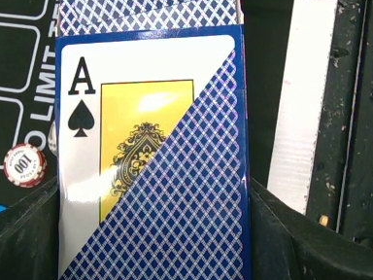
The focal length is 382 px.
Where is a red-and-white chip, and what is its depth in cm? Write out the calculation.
Pixel: (25, 165)
Opposite edges: (24, 143), (24, 187)
Apparent size = 187 - 143 = 44 px
Real size ≈ 4.2 cm
Depth = focal length × real size / apparent size = 382 × 4.2 / 44 = 36.5 cm
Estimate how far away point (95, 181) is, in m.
0.122
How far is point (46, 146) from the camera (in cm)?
37.5
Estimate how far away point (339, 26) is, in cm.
35.6
